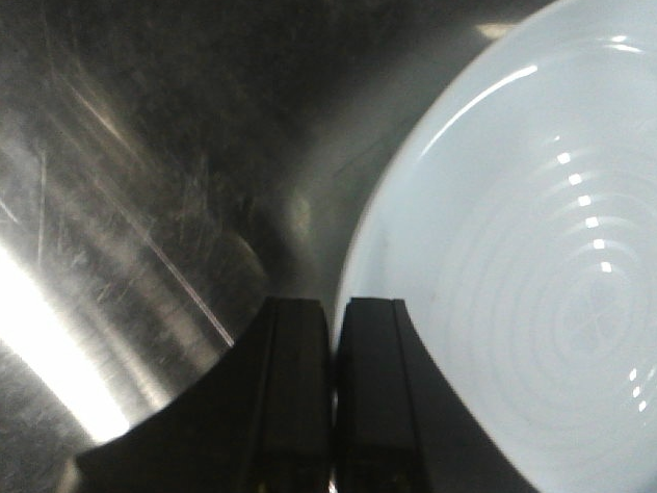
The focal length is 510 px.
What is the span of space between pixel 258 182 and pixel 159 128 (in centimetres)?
2.9

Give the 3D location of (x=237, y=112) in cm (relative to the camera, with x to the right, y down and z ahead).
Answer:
(-2.5, -3.6, 13.6)

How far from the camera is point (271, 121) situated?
13.9cm

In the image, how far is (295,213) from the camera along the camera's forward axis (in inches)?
5.70

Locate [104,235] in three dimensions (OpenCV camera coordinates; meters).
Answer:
(-0.058, -0.003, 0.132)

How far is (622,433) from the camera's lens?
17.1 centimetres

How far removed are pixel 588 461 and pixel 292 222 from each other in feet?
0.415

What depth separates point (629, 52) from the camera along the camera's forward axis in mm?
151

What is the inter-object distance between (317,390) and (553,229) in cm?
10.7

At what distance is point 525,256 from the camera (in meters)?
0.156

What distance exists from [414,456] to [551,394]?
12.0cm

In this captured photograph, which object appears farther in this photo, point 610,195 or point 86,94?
point 610,195

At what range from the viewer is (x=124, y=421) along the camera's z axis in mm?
145

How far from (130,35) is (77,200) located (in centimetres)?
4.4

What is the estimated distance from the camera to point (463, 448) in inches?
2.70

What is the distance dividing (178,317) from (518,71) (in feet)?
0.387

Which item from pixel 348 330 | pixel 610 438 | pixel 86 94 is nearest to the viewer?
pixel 348 330

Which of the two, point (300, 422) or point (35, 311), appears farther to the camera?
point (35, 311)

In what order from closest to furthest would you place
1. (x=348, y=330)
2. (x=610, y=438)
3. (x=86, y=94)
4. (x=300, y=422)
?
(x=300, y=422), (x=348, y=330), (x=86, y=94), (x=610, y=438)

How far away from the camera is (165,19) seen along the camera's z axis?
0.127m

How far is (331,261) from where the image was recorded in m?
0.150

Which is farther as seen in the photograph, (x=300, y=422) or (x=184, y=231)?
(x=184, y=231)

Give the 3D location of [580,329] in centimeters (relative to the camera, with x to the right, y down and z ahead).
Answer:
(7.9, 2.6, 16.5)
